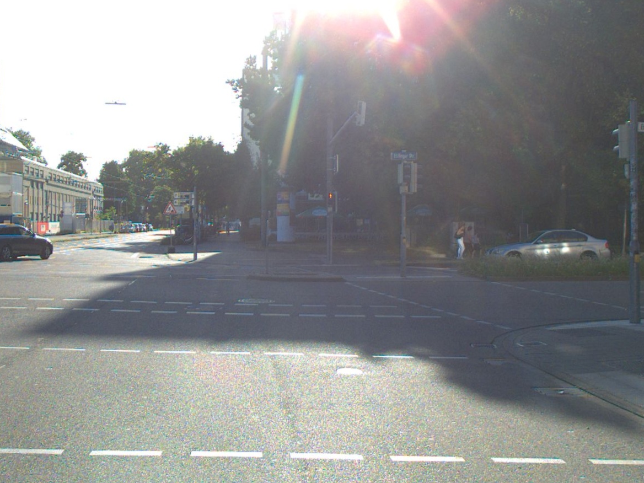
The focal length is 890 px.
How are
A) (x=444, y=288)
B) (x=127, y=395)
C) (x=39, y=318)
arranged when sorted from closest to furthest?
(x=127, y=395)
(x=39, y=318)
(x=444, y=288)

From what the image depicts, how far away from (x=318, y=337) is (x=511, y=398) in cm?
482

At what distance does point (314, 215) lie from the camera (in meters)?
77.1

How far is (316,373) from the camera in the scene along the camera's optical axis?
10.1 m

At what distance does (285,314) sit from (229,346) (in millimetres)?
4653

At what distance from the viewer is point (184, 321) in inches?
583

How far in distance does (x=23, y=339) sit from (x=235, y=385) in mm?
4309

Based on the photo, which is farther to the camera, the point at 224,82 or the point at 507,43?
the point at 224,82

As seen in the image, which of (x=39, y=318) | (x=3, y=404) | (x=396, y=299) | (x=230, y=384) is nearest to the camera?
(x=3, y=404)

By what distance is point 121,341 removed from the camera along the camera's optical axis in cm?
1210

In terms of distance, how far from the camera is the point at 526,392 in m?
9.07

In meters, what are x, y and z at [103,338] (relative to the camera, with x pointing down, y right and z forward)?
(1.30, -3.05, 12.31)

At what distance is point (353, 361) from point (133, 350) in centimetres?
279

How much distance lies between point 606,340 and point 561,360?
1658mm

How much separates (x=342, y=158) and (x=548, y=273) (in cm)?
2079

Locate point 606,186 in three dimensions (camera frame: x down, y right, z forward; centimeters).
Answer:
(-245, 1319, 4244)

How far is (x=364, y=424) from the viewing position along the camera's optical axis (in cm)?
733

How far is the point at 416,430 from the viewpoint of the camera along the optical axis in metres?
7.16

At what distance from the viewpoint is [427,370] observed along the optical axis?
34.2 feet

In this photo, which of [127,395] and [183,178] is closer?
[127,395]

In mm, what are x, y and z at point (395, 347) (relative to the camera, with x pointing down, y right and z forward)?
(1373, 990, 12242)

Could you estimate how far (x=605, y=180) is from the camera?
4264 cm

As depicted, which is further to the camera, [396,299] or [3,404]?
[396,299]
